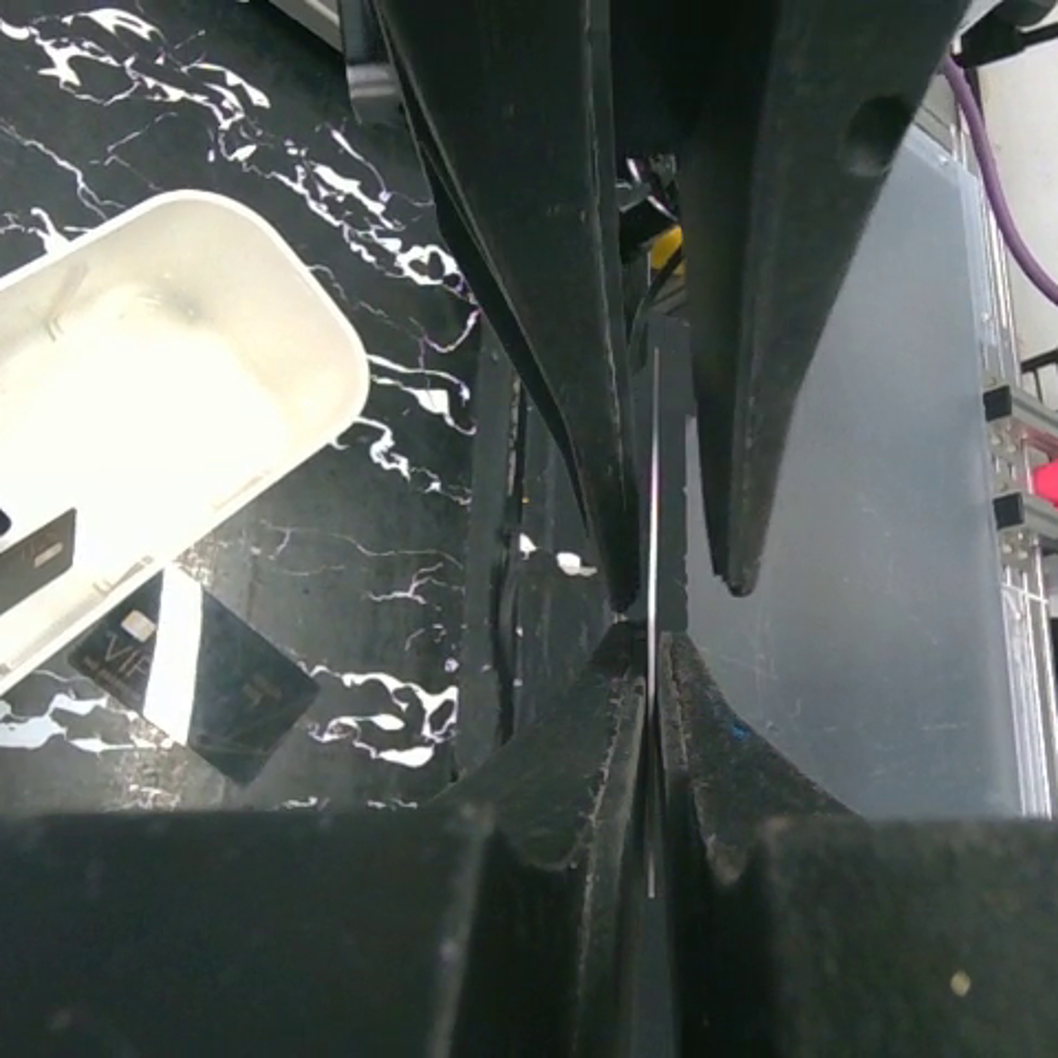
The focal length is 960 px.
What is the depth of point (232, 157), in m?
0.444
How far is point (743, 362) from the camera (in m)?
0.130
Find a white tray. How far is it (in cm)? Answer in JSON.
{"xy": [139, 375], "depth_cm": 39.4}
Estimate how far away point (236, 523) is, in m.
0.409
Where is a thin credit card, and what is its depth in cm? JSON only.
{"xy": [177, 660], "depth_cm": 38.1}
